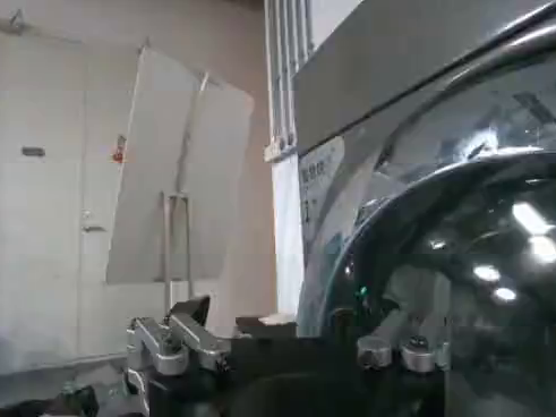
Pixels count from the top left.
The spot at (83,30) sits 334 cm from the camera.
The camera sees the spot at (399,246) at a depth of 43 cm.
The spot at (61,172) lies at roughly 297 cm from the camera.
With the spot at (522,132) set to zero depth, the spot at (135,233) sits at 116 cm.
